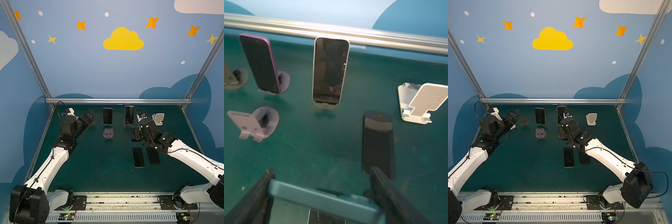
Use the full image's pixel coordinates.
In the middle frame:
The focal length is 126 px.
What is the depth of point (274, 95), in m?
0.383
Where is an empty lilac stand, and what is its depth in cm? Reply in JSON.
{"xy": [254, 124], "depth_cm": 26.7}
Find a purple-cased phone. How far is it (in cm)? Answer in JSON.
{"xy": [259, 64], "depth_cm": 30.2}
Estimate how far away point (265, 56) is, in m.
0.282
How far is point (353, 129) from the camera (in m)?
0.331
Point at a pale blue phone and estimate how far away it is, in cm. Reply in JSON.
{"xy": [324, 200], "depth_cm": 6.6}
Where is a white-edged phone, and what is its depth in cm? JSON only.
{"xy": [330, 69], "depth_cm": 27.9}
